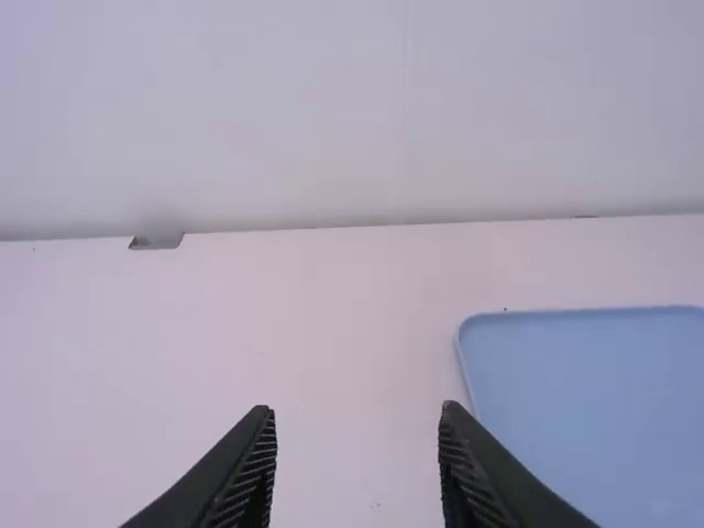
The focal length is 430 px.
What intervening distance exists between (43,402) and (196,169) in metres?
0.297

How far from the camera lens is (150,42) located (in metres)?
0.443

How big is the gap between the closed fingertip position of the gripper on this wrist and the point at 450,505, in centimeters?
2.4

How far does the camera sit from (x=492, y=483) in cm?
6.1

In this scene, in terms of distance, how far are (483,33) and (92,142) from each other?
0.459 m

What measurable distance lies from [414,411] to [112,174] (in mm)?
457

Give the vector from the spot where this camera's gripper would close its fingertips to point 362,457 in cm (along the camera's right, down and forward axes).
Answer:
(0.6, 10.9, 23.5)

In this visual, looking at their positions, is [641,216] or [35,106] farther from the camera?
[641,216]

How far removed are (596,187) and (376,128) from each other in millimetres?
304

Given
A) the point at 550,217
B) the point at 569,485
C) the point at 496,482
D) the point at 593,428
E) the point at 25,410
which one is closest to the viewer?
the point at 496,482

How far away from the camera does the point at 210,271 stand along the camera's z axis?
0.503 metres

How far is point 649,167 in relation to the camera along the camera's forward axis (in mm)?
548

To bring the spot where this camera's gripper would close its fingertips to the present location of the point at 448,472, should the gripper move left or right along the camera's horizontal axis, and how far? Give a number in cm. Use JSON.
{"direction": "right", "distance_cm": 1.8}

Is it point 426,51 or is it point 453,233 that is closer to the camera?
point 426,51

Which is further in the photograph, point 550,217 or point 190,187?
point 550,217

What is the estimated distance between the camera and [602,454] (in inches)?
12.69

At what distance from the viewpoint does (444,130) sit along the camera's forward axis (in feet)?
1.674

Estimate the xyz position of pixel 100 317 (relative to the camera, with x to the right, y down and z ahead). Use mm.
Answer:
(-265, 50, 449)

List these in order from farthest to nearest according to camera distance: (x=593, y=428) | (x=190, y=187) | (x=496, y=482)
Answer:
(x=190, y=187)
(x=593, y=428)
(x=496, y=482)

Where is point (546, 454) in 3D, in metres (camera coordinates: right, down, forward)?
(0.146, 0.141, 0.324)

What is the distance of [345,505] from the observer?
0.993 feet

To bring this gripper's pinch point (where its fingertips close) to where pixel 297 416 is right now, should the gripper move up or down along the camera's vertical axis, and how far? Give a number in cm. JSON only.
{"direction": "down", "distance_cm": 8.7}

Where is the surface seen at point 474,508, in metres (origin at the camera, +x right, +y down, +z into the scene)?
(0.020, 0.040, 0.071)

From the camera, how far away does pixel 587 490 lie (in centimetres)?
30.3

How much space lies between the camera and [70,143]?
1.665 ft

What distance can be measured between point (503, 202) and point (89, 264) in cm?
52.8

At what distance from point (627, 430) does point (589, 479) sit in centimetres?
5.8
